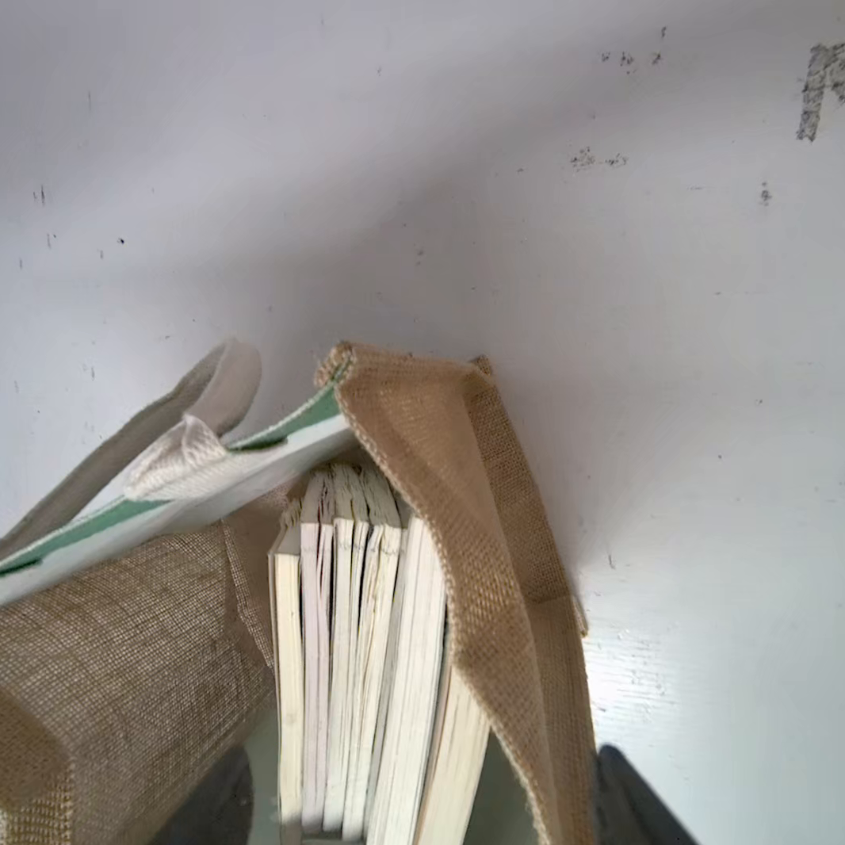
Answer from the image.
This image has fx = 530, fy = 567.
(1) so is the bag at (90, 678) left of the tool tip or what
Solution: yep
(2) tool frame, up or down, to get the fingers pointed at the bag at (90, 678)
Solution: down
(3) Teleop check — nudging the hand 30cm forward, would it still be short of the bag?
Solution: nope
